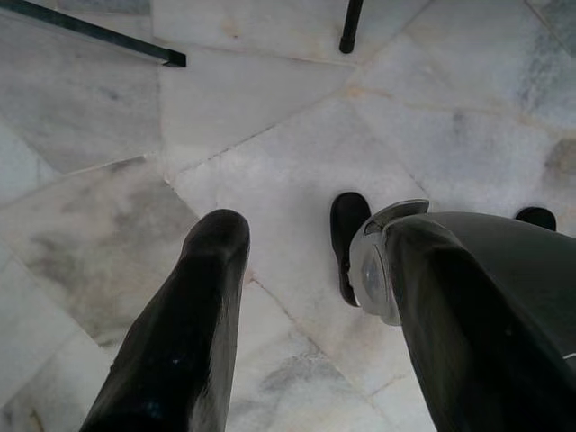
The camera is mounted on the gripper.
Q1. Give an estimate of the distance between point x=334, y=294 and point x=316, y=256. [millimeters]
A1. 76 mm.

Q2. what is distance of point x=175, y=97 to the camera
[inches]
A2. 25.0 in.

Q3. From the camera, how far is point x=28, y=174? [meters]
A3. 0.664 m.

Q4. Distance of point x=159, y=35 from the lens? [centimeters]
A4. 62.4 cm.

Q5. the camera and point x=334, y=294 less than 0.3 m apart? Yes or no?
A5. No.

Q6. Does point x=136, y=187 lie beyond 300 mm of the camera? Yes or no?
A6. Yes.

